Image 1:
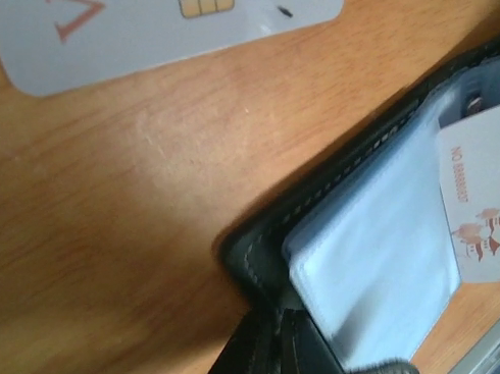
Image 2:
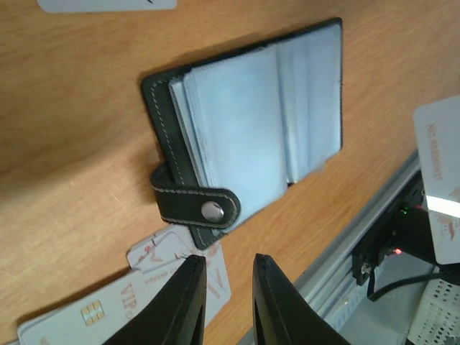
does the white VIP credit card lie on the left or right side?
Right.

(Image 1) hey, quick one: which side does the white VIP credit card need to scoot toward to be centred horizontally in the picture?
Right.

